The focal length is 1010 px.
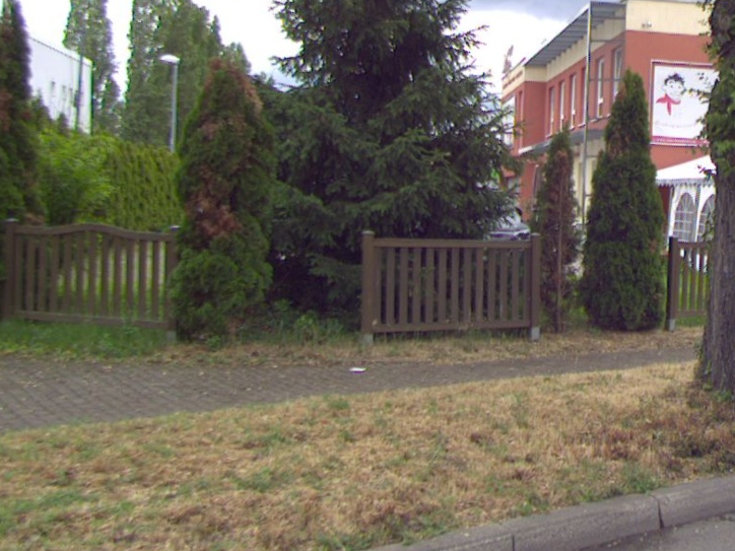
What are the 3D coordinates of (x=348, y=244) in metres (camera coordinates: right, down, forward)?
(-0.17, -0.34, 11.45)

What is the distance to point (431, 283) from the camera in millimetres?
10412

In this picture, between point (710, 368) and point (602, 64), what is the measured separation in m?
24.5

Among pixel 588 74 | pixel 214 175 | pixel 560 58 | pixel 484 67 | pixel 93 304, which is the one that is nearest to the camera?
pixel 214 175

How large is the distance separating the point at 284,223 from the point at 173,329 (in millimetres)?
1705

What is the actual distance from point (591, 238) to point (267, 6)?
179 inches

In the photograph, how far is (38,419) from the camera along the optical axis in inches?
282

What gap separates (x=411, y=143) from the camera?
1163 centimetres

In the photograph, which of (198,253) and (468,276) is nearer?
(198,253)

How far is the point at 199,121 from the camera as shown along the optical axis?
1002 centimetres

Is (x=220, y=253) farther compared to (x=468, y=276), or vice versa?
(x=468, y=276)

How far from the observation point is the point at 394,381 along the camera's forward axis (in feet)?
27.8

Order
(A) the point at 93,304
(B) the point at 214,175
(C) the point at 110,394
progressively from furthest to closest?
(A) the point at 93,304 → (B) the point at 214,175 → (C) the point at 110,394

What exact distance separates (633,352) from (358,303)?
2.92 m

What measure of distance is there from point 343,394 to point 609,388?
1.86 metres

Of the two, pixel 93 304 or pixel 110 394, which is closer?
pixel 110 394

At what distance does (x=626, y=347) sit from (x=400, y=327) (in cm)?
247

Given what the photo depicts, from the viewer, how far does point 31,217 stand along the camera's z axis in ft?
37.5

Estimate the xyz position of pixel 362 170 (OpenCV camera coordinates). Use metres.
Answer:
(-0.03, -1.12, 11.39)

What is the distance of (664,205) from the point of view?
1145cm

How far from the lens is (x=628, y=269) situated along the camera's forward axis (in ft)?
37.2

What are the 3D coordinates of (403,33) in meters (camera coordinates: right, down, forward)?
(0.44, -2.79, 12.19)

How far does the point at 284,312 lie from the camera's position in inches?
439
